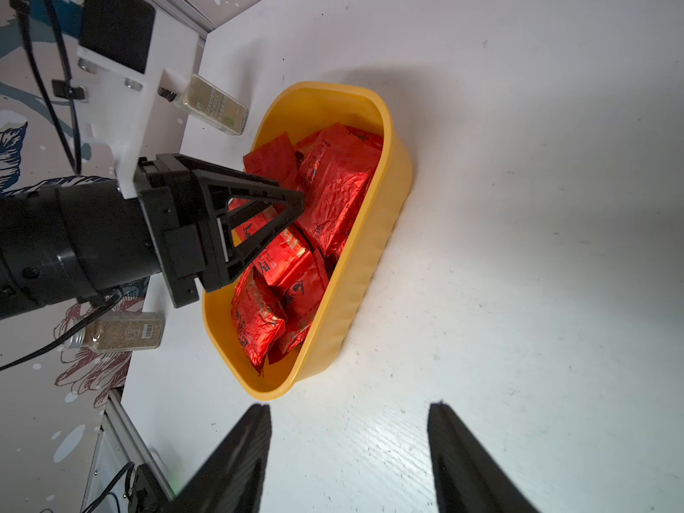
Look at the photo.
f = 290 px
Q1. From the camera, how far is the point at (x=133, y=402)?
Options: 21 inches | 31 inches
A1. 21 inches

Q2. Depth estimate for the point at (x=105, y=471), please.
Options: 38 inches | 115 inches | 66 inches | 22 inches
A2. 22 inches

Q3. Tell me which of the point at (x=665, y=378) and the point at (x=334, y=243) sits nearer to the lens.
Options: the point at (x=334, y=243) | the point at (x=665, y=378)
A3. the point at (x=665, y=378)

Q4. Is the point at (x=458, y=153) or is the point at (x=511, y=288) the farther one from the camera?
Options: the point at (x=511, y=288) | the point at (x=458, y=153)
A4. the point at (x=458, y=153)

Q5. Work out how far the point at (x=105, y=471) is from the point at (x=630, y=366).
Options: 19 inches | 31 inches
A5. 31 inches

